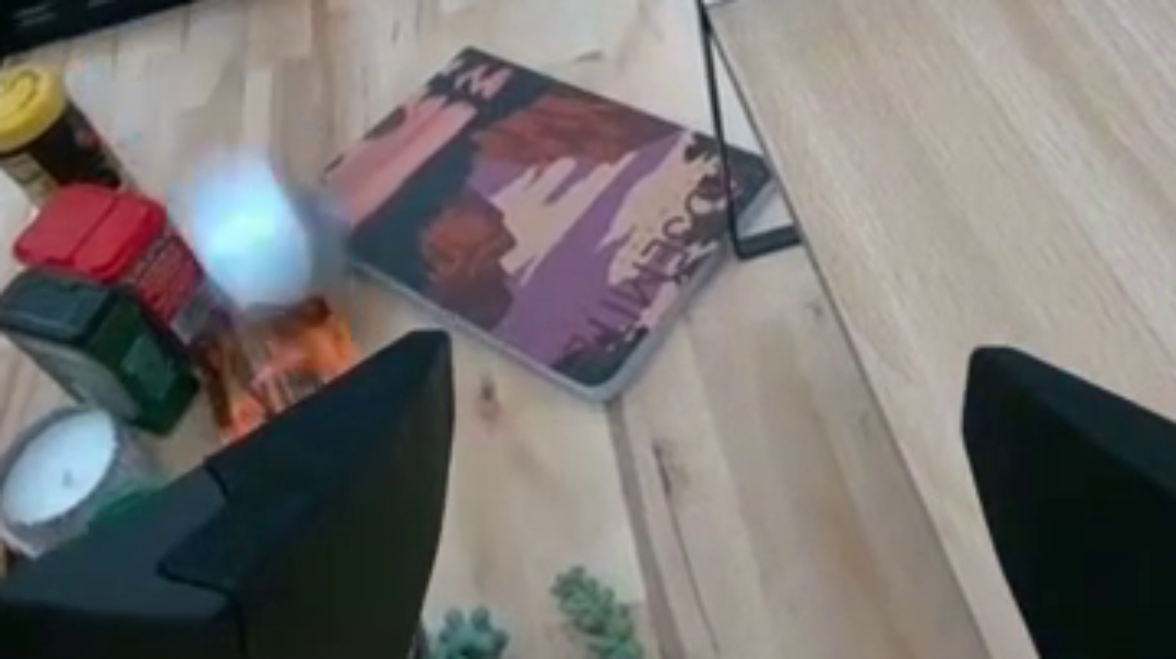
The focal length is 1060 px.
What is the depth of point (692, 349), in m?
0.47
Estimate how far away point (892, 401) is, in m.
0.28
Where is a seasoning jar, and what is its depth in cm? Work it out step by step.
Position in the image: (27, 126)
Opposite edges: (2, 167), (80, 114)
Size in pixels = √((80 − 2)² + (167 − 114)²) = 94 px
Real size ≈ 4.4 cm
Depth = focal length × real size / size in pixels = 1060 × 4.4 / 94 = 49.6 cm
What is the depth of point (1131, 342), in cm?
27.5
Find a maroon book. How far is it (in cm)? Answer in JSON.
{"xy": [535, 208], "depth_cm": 53.9}
